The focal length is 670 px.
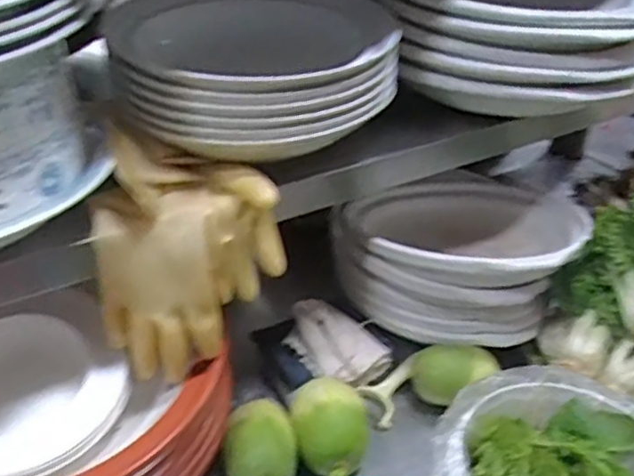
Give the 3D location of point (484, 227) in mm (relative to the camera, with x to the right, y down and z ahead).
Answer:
(245, -16, 985)

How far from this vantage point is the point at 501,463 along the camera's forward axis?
62.2 centimetres

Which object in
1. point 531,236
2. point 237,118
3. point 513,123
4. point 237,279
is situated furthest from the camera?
point 531,236

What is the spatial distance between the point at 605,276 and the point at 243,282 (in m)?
0.467

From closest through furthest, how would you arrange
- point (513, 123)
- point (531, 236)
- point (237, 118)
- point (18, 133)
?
point (18, 133) → point (237, 118) → point (513, 123) → point (531, 236)

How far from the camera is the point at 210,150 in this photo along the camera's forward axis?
2.128 feet

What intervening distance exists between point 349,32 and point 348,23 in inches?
0.41

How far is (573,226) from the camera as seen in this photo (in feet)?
3.034

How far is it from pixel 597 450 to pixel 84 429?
48.6 centimetres

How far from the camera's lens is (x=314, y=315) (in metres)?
0.857

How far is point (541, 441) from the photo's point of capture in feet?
2.104

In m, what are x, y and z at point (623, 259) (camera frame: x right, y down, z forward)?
(0.379, 0.026, 0.830)

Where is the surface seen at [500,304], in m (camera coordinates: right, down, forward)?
(0.223, 0.081, 0.818)

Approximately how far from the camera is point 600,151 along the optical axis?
140.9 cm

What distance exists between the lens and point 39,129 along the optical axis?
522mm

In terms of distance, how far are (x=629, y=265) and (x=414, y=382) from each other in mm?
302

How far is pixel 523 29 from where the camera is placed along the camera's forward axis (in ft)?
2.299

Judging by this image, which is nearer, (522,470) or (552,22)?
(522,470)

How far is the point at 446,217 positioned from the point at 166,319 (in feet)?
1.642

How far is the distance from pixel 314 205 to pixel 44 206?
53.5cm

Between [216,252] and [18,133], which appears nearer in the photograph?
[18,133]

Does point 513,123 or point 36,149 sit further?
point 513,123

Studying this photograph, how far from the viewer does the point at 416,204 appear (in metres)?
1.005
